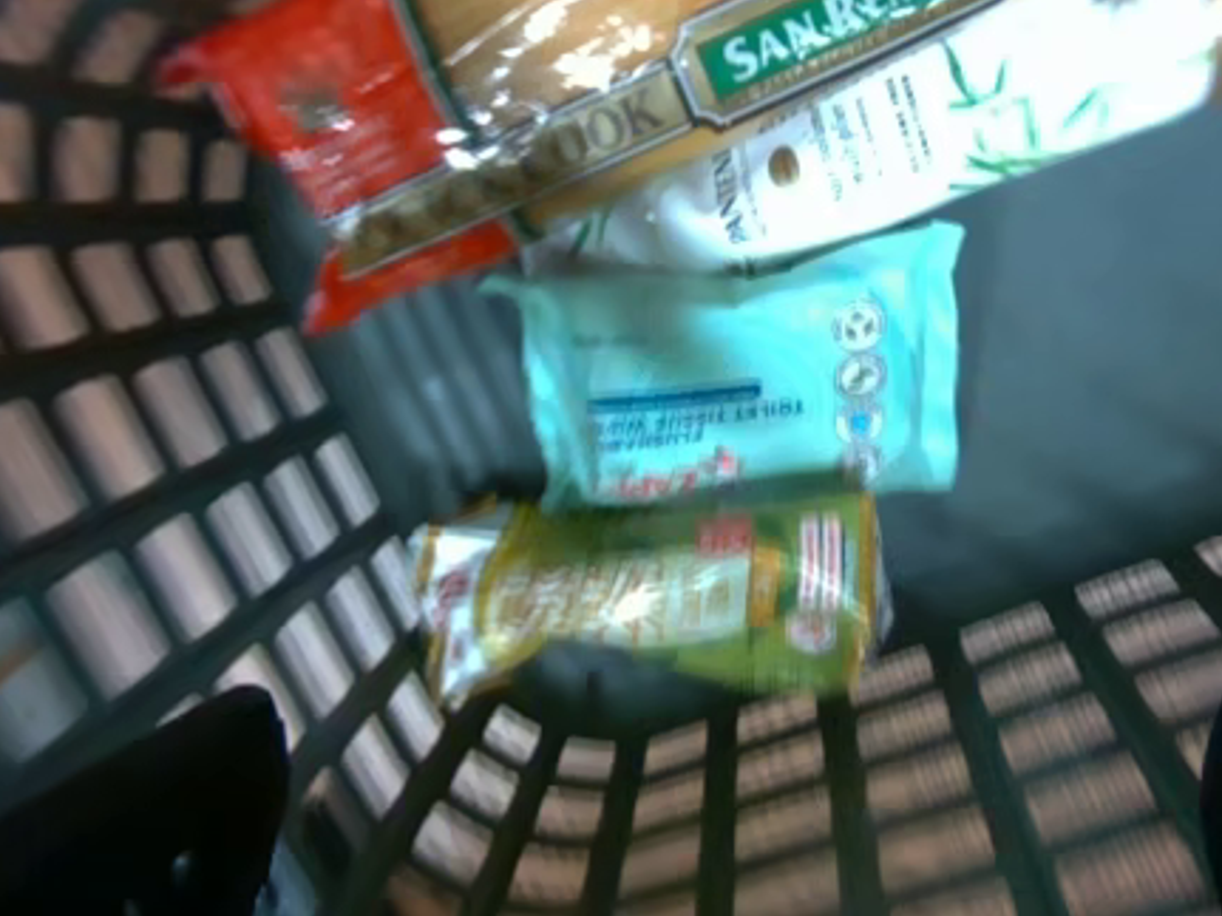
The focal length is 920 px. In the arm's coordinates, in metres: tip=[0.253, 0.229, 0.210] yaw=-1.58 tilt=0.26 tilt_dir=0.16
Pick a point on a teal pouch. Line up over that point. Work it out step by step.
Teal pouch: pixel (713, 381)
Going straight down, the gripper lands at: (750, 419)
Error right in the picture ~ -0.010 m
Error up in the picture ~ 0.011 m
Picture right, in the arm's axes = (cos(yaw), sin(yaw)) = (cos(-1.58), sin(-1.58)) = (-0.009, -1.000)
Picture up, in the arm's axes = (-sin(yaw), cos(yaw)) = (1.000, -0.009)
Move = error right * picture right + error up * picture up = -0.010 * (-0.009, -1.000) + 0.011 * (1.000, -0.009) = (0.011, 0.010) m
Goal = tip + move = (0.253, 0.229) + (0.011, 0.010) = (0.264, 0.239) m
Distance to move = sqrt(0.011**2 + 0.010**2) = 0.015 m
Lined up before the move (within 0.02 m)? 0.015 < 0.02, so yes
